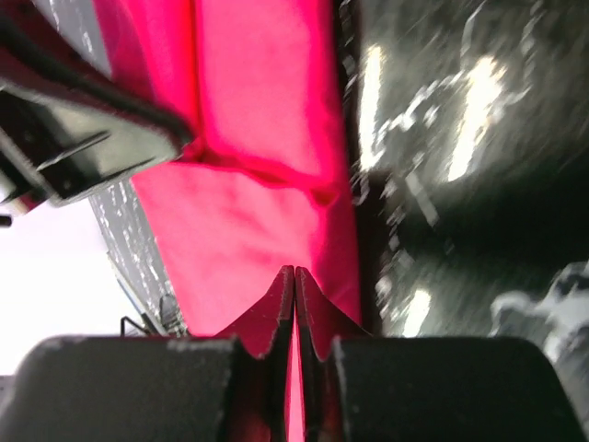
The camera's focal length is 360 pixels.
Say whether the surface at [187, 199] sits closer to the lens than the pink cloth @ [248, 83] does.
No
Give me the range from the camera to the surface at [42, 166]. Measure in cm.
Around 18.7 cm.
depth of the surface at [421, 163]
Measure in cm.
About 10.8 cm from the camera.
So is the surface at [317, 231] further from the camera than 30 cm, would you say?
No
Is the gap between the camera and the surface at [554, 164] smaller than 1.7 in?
No
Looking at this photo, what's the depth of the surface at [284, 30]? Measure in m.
0.119 m from the camera.
